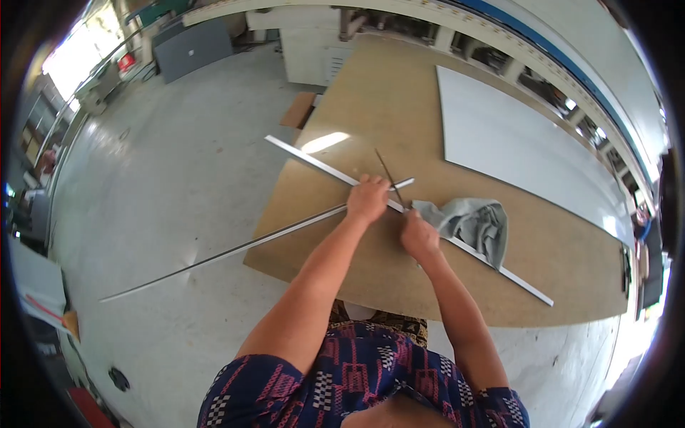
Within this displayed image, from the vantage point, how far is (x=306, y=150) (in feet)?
1.970

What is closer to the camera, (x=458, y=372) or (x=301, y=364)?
(x=301, y=364)

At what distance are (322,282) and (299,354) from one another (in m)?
0.122

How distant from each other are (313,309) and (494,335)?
125.6 cm

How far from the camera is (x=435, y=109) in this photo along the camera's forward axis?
633mm

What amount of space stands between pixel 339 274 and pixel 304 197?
24.7 cm

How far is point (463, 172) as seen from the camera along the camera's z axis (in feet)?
1.868

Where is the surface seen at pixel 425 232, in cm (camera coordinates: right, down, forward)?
(16.6, 6.0, 42.1)

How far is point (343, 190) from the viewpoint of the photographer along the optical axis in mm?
548

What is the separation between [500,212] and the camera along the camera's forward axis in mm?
504

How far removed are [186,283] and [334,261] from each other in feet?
3.666

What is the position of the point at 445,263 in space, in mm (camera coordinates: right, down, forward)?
(192, 113, 371)

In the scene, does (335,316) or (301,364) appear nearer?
(301,364)

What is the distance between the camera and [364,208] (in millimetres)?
460

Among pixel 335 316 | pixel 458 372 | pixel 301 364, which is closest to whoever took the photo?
pixel 301 364

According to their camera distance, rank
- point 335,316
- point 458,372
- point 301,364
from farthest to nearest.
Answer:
1. point 335,316
2. point 458,372
3. point 301,364

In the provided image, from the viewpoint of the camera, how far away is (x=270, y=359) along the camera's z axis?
0.163 metres

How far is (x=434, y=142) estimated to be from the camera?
593mm

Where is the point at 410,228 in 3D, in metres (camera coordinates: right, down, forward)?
(0.137, 0.052, 0.433)

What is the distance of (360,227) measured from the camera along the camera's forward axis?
42.9 cm

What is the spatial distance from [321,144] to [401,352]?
1.758 ft

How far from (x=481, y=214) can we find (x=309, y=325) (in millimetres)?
518
